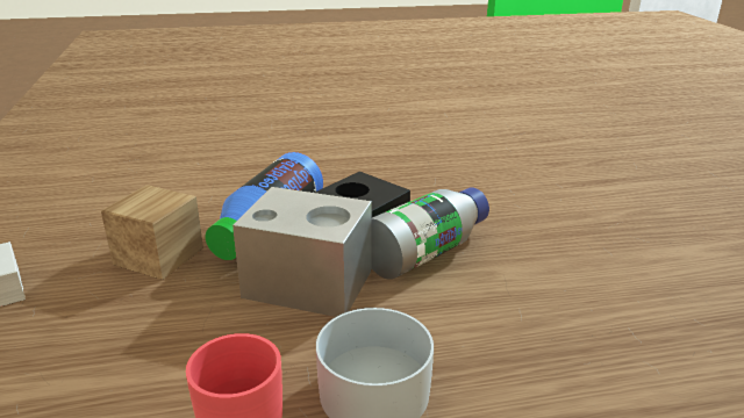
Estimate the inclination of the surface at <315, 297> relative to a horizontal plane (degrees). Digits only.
90
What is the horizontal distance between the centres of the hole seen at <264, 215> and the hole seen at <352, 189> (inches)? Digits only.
4.3
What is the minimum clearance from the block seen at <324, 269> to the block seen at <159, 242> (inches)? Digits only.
2.3
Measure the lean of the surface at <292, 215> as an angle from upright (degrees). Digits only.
90
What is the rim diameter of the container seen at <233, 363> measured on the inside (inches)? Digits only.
1.7
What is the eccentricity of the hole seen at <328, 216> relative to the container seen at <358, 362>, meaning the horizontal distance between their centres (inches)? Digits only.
4.3
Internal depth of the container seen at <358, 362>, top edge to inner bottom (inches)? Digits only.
1.1
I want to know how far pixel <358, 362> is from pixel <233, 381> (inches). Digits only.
3.0
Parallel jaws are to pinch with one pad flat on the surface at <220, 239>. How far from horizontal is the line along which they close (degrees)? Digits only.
0
